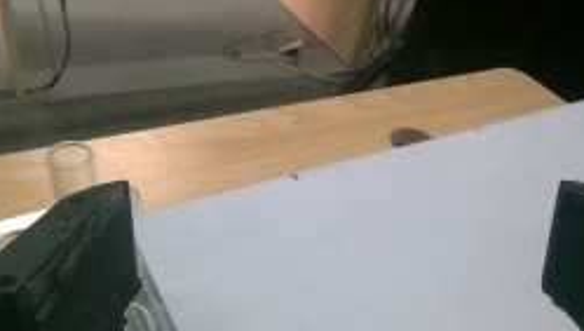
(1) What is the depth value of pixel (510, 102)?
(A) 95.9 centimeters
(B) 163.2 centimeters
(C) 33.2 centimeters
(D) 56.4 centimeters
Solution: D
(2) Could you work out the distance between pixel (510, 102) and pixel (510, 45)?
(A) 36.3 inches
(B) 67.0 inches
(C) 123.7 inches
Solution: A
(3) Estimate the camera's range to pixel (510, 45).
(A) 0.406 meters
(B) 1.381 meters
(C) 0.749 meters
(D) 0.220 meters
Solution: B
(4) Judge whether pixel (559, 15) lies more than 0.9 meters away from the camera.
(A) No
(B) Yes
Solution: B
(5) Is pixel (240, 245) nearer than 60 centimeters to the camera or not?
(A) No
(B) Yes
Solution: B
